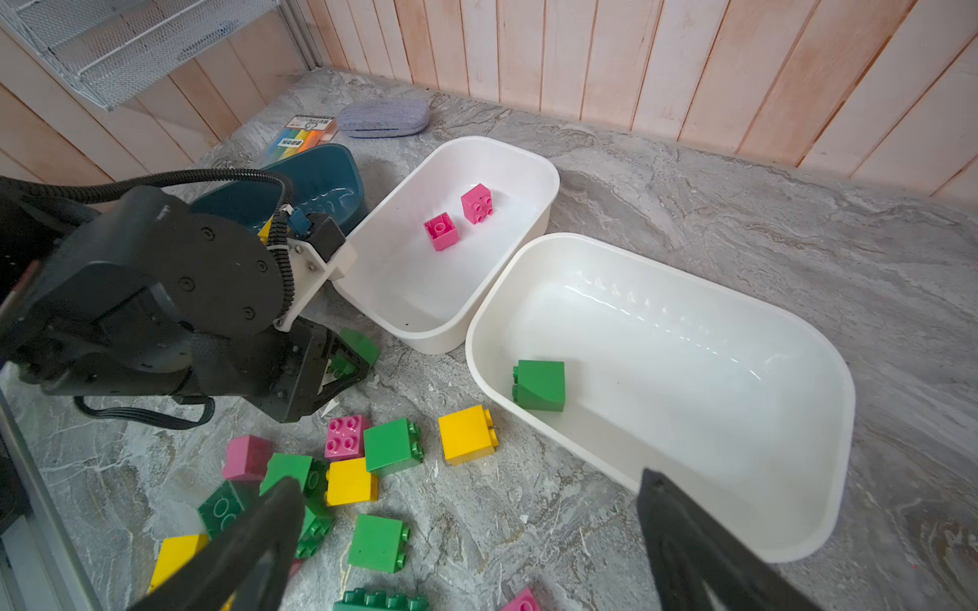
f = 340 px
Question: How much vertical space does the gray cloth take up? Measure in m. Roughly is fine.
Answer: 0.04

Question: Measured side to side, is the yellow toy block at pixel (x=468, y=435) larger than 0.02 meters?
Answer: Yes.

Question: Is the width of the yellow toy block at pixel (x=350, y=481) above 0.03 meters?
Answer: Yes.

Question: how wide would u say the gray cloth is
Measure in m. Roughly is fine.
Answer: 0.06

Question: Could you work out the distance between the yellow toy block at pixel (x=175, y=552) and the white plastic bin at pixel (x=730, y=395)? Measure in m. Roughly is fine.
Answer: 0.46

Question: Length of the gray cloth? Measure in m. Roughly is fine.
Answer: 0.16

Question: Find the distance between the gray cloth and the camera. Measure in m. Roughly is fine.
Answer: 0.54

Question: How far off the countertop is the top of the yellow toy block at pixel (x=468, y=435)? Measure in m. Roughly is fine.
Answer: 0.03

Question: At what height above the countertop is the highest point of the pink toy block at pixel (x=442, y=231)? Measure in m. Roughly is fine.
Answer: 0.03

